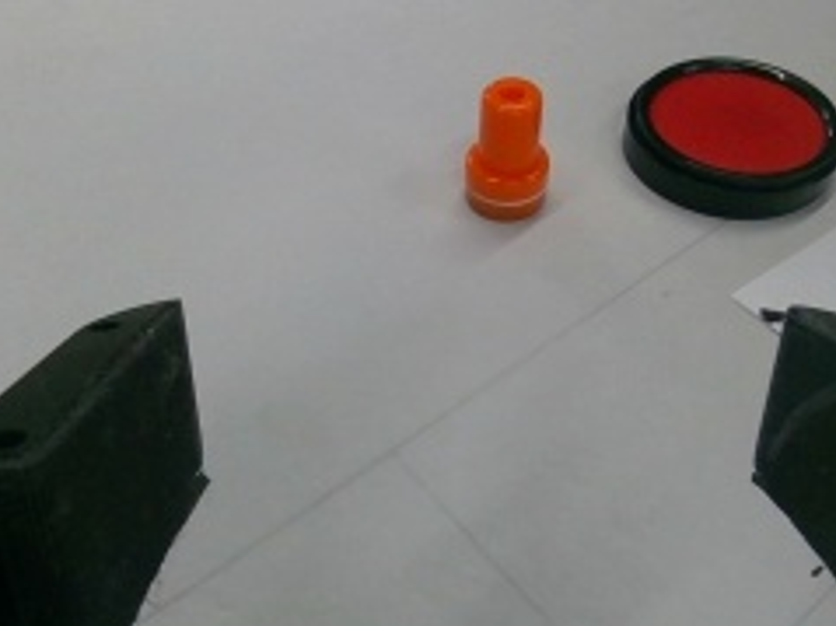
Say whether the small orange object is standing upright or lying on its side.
Standing upright

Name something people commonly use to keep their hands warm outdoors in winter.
Gloves or mittens

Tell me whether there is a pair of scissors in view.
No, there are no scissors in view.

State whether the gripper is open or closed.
The gripper is open.

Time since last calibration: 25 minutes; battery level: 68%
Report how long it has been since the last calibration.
It has been 25 minutes since the last calibration.

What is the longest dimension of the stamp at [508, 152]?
about 3.9 cm

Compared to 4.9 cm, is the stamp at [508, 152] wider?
no

